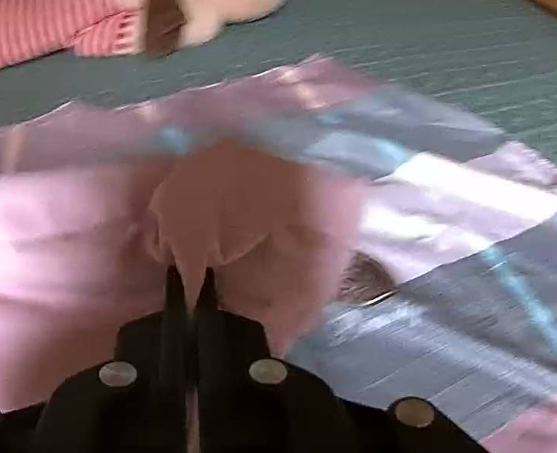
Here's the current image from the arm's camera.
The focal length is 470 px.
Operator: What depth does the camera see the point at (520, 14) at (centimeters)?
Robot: 93.3
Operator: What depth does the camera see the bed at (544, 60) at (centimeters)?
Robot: 72.0
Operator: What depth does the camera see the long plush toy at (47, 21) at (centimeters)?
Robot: 71.5
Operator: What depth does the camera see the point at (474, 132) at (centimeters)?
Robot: 51.1
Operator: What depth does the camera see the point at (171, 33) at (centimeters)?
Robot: 74.1
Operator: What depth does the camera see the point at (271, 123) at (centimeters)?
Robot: 53.3
